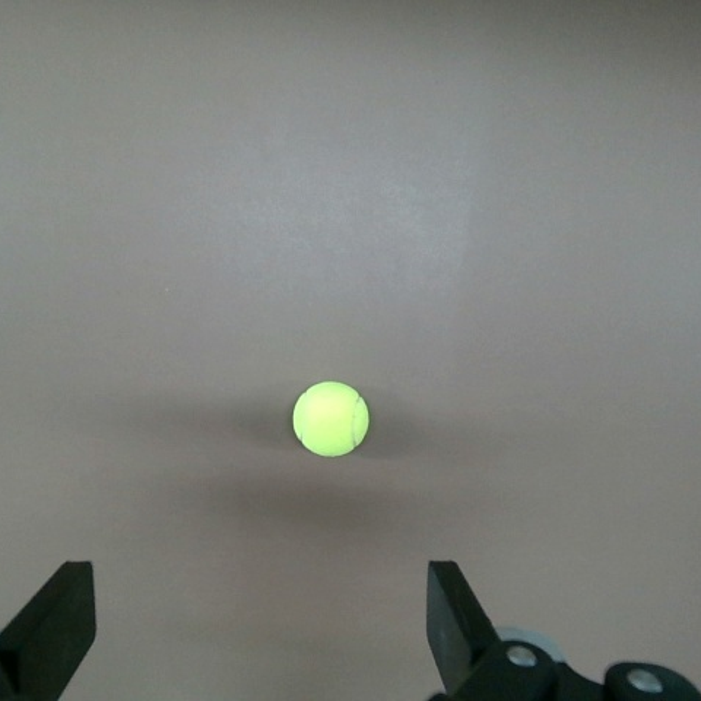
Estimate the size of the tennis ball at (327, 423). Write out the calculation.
Actual span ≈ 6.4 cm
Opposite edges: (314, 452), (347, 385)
Apparent span = √((347 - 314)² + (452 - 385)²) = 75 px
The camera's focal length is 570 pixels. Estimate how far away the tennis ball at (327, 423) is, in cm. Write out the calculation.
Depth = focal length · actual span / apparent span = 570 · 6.4 / 75 = 48.6 cm
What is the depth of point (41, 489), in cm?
55.2
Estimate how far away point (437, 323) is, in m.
0.518
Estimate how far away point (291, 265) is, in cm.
51.9
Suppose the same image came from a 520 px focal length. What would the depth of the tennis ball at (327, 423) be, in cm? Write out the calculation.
Depth = focal length · actual span / apparent span = 520 · 6.4 / 75 = 44.4 cm
